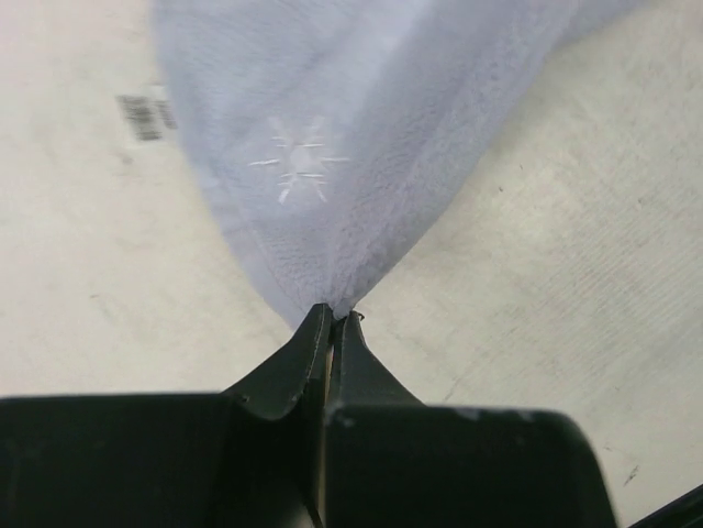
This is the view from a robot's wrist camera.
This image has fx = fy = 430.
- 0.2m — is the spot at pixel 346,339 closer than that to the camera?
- yep
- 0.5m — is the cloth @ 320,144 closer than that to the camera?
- yep
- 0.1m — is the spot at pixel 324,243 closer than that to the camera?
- nope
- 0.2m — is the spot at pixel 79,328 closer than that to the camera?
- nope
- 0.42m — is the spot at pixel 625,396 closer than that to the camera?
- yep
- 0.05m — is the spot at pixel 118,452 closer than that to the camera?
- yep
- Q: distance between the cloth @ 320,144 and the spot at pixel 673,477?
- approx. 0.318m
